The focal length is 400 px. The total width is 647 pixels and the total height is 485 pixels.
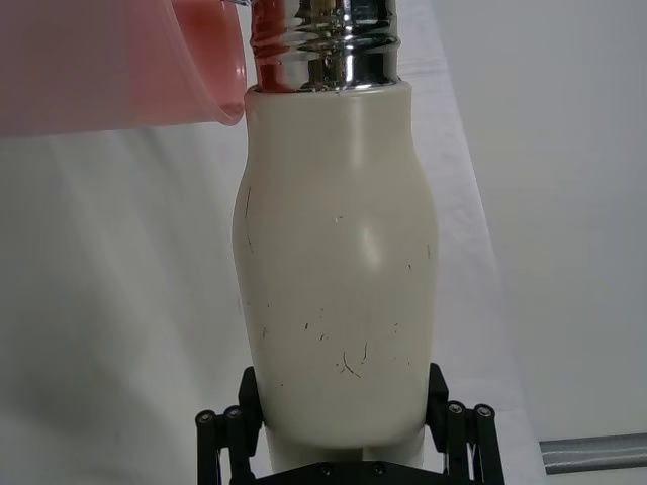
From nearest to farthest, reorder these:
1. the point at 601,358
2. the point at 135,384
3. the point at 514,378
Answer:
the point at 135,384 < the point at 514,378 < the point at 601,358

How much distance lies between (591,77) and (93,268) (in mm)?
966

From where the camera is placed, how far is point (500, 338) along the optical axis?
1.841 feet

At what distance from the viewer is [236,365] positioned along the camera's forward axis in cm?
29.2

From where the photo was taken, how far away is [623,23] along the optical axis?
31.63 inches

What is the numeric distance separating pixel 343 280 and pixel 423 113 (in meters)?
0.604

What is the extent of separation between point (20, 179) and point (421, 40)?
2.249ft

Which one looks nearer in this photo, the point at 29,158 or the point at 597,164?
the point at 29,158

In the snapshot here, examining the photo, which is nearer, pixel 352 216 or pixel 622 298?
pixel 352 216

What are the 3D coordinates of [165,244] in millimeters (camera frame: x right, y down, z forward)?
(-87, -3, 213)

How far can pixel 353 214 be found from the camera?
0.356 ft

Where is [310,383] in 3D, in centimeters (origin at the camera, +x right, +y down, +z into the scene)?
(-0.6, 4.5, 13.4)

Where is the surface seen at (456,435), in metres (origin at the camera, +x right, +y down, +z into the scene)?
(0.046, 0.067, 0.142)

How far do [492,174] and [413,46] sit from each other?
29.6cm

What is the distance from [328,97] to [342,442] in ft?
0.377

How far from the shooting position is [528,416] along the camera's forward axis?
1.775ft

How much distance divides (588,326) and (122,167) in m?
0.807

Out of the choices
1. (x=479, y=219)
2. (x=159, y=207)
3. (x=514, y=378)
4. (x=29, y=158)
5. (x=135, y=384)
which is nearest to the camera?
(x=29, y=158)

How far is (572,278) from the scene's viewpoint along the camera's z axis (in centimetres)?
74.1

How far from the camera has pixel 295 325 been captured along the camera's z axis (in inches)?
4.88

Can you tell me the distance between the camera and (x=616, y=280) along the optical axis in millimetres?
731

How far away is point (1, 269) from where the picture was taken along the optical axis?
0.123m

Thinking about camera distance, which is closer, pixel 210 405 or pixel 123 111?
pixel 123 111
